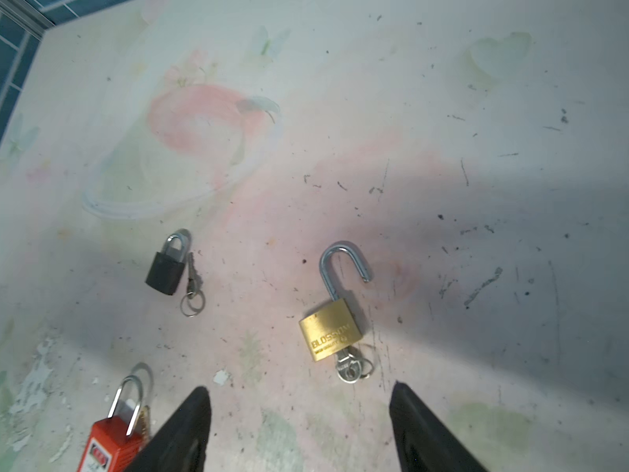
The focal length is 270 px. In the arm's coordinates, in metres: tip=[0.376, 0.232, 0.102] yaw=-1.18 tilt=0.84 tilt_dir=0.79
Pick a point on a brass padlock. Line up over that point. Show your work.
Brass padlock: pixel (330, 330)
Spot straight below the gripper: (346, 368)
Gap right in the picture ≈ -0.008 m
Gap up in the picture ≈ 0.023 m
Picture right, in the arm's axes = (cos(yaw), sin(yaw)) = (cos(-1.18), sin(-1.18)) = (0.381, -0.925)
Picture up, in the arm's axes = (-sin(yaw), cos(yaw)) = (0.925, 0.381)
Move = gap right × picture right + gap up × picture up = -0.008 × (0.381, -0.925) + 0.023 × (0.925, 0.381) = (0.018, 0.016) m
Goal = tip + move = (0.376, 0.232) + (0.018, 0.016) = (0.394, 0.248) m
Distance to move = √(0.018² + 0.016²) = 0.024 m
Lined up already (within 0.02 m)? 0.024 ≥ 0.02, so no
